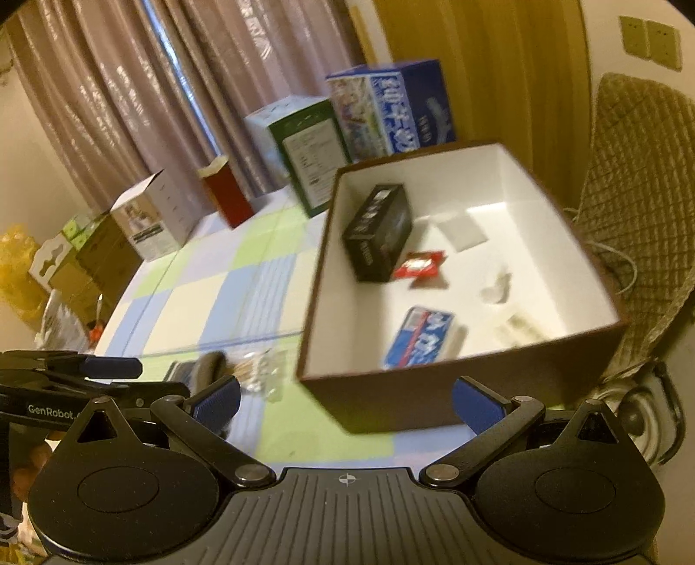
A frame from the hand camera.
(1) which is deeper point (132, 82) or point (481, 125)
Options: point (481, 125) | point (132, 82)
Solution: point (132, 82)
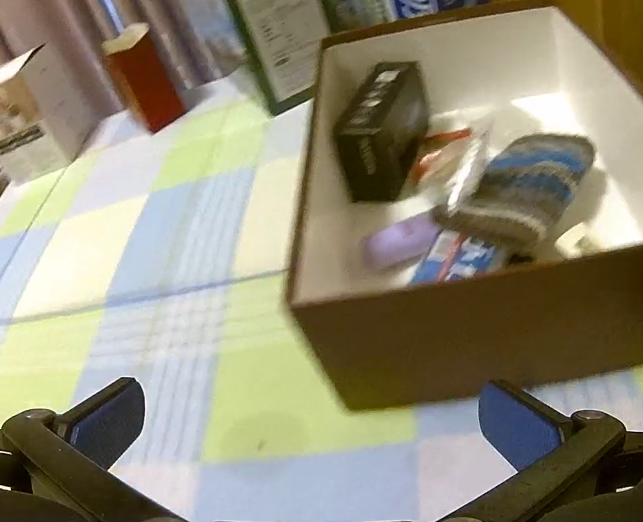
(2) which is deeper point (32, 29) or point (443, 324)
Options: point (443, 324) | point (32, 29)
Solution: point (32, 29)
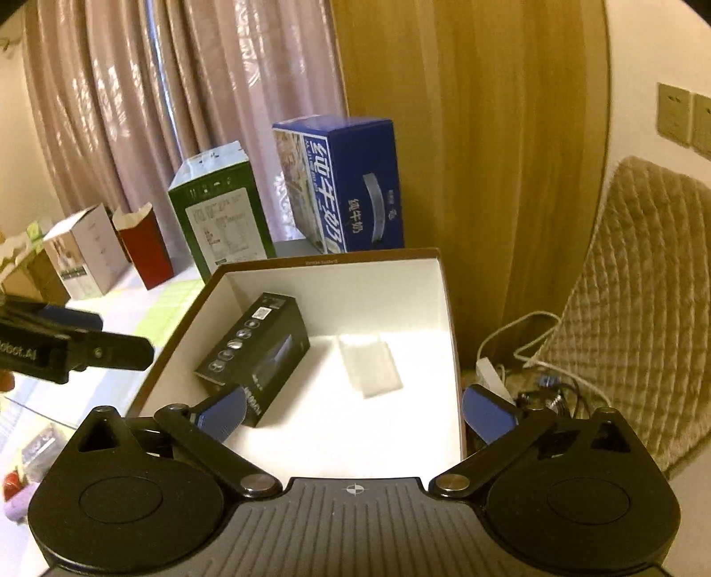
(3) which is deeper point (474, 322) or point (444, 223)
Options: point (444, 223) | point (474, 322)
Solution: point (474, 322)
